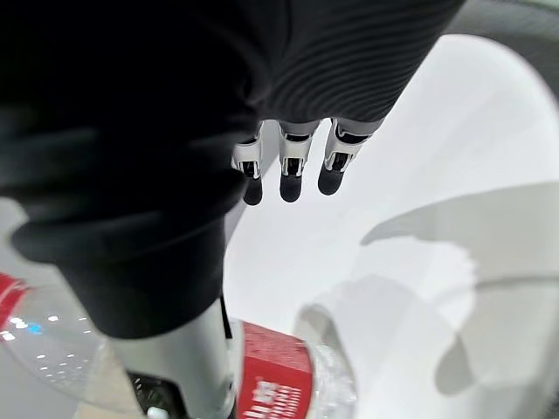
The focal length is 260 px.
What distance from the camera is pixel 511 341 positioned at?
5.09 inches

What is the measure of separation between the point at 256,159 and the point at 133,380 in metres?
0.106

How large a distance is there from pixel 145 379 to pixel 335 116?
9.4cm

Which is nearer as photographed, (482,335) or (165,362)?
(165,362)

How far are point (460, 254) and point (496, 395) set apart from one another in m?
0.073

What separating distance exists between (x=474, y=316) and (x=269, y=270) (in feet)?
0.804

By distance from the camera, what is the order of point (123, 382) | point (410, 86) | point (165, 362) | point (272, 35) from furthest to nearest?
point (410, 86)
point (123, 382)
point (165, 362)
point (272, 35)

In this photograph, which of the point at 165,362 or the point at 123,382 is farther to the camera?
the point at 123,382

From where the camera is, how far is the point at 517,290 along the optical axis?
136 millimetres

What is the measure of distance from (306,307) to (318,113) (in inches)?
8.49

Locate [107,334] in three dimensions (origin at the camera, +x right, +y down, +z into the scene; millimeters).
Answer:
(-41, 28, 66)

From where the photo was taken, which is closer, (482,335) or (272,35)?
(272,35)

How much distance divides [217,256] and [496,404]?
151 millimetres

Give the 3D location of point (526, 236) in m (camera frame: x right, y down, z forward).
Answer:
(0.138, 0.008, 0.142)

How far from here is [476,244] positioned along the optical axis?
0.155 m

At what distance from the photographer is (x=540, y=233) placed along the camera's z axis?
13.9cm

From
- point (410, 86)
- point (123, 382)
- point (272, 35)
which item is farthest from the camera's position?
point (410, 86)

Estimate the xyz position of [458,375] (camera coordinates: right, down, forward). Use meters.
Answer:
(0.098, 0.081, 0.137)

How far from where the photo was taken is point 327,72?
61 millimetres

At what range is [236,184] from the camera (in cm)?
6.0

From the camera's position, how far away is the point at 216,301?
0.245 ft

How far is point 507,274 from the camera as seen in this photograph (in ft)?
0.463

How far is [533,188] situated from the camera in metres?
0.146
